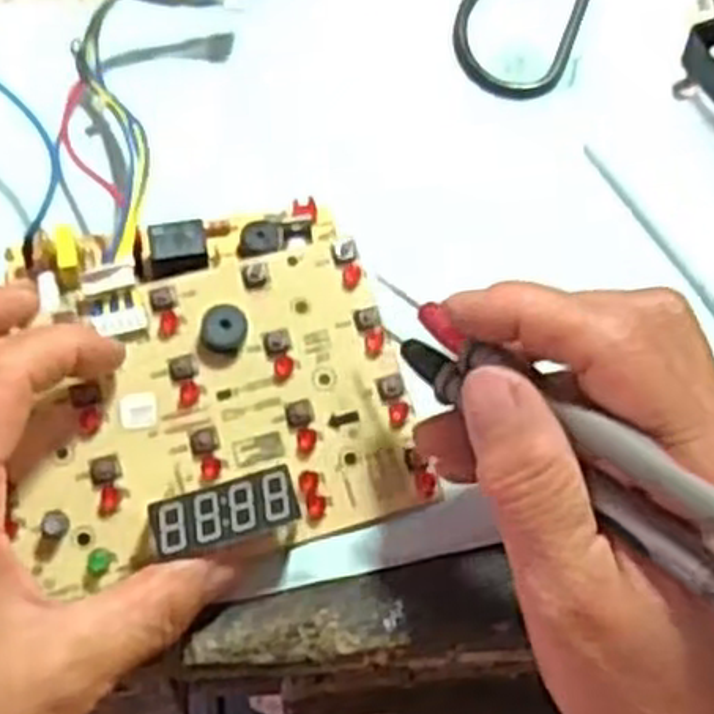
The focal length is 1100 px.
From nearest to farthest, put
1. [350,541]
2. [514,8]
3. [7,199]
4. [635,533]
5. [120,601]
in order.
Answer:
1. [635,533]
2. [120,601]
3. [350,541]
4. [7,199]
5. [514,8]

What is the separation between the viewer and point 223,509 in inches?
11.96

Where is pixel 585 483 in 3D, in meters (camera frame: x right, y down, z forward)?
(0.055, 0.030, 0.265)

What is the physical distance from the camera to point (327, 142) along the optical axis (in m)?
0.403

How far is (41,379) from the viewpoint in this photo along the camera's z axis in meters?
0.292

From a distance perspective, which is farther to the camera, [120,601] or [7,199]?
[7,199]

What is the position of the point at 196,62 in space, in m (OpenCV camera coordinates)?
(-0.062, -0.114, 0.422)

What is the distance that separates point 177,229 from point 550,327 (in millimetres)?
147

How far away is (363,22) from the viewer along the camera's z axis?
0.440 metres

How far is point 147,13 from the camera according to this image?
1.403 feet

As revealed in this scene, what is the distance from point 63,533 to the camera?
1.034 ft

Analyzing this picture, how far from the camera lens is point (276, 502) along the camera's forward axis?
0.306 meters

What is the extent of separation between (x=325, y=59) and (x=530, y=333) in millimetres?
205

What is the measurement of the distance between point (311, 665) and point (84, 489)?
82 millimetres

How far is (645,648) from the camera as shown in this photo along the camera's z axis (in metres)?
0.256

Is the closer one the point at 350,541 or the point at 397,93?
the point at 350,541

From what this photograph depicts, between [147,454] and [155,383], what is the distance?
0.071 ft

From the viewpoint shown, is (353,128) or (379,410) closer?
(379,410)

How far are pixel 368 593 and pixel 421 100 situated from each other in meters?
0.193

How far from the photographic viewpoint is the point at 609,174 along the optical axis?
399 millimetres

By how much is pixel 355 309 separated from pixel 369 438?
0.042 meters

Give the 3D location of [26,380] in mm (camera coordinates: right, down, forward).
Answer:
(-85, 6, 285)

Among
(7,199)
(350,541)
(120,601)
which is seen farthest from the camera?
(7,199)
